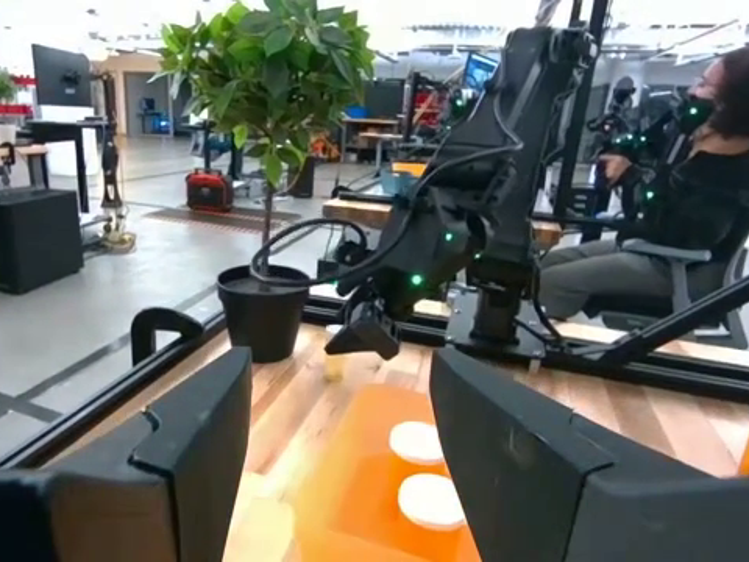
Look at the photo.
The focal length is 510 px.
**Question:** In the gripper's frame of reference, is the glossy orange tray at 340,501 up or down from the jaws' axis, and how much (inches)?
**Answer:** 9.3 in down.

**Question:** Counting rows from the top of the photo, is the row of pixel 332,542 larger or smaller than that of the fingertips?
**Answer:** Larger.

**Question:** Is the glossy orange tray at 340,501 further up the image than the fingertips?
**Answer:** No.

